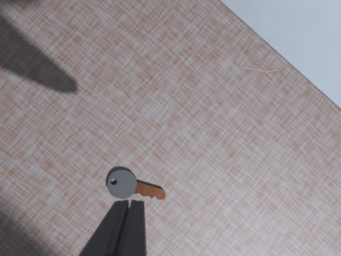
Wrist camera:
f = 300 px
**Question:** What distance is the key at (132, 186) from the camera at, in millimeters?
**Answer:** 191 mm

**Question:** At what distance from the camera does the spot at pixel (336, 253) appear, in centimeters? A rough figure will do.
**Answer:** 21 cm

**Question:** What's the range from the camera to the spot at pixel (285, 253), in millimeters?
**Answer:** 202 mm

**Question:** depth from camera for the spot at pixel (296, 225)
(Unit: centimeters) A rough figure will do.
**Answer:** 20 cm

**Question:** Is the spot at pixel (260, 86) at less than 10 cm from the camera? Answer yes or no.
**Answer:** No

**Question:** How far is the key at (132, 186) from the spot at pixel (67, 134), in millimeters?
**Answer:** 53 mm

